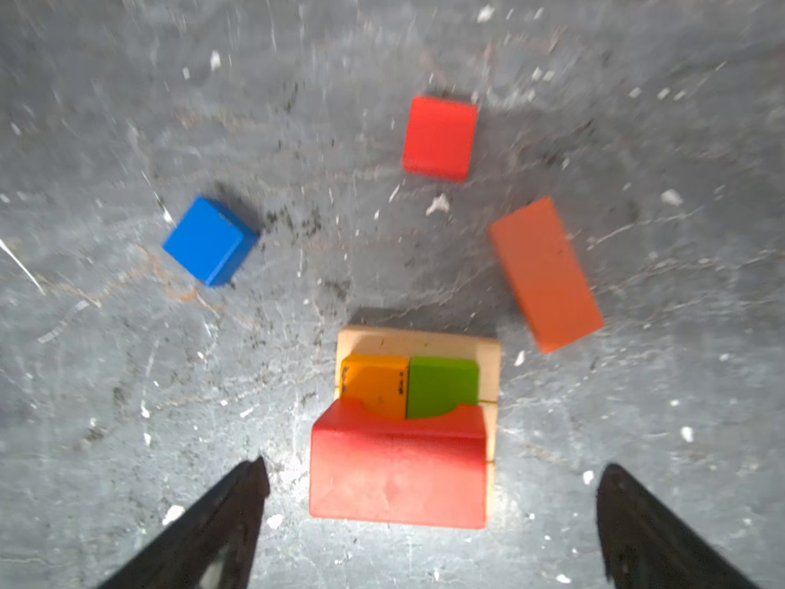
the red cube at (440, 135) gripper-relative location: 7 millimeters to the right; 62 millimeters up; 113 millimeters forward.
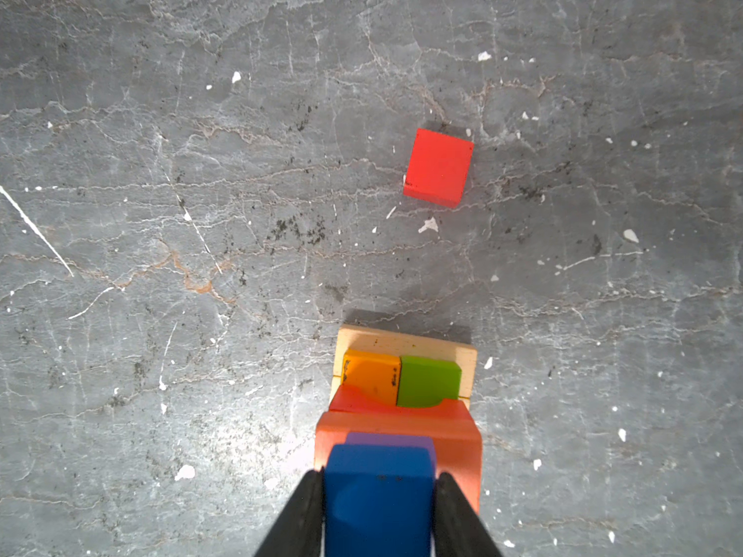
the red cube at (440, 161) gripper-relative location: 34 millimeters to the right; 69 millimeters up; 119 millimeters forward.
